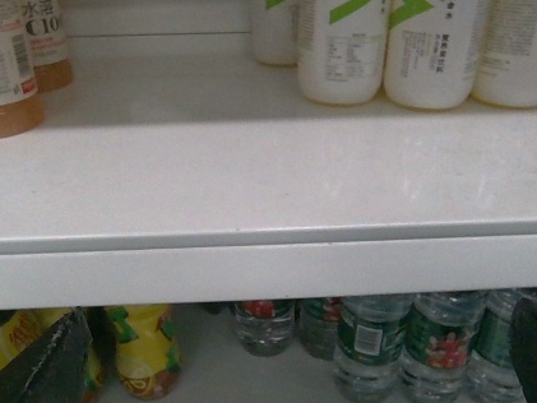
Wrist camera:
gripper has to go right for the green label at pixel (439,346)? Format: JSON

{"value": true}

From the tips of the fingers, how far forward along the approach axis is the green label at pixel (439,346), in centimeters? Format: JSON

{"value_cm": 26.4}

